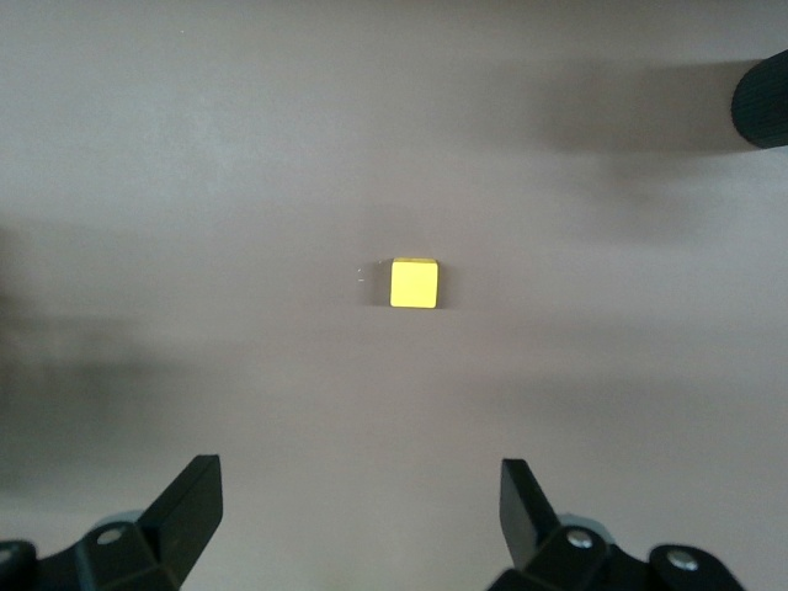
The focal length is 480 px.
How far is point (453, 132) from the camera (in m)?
0.542
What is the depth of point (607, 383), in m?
0.591
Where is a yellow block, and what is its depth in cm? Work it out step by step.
Position in the image: (414, 276)
Opposite edges: (414, 259), (414, 307)
Size in the image = 307 − 259 = 48 px
Real size ≈ 5.2 cm
Distance = focal length × real size ÷ size in the image = 480 × 5.2 ÷ 48 = 52.0 cm
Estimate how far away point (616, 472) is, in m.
0.612
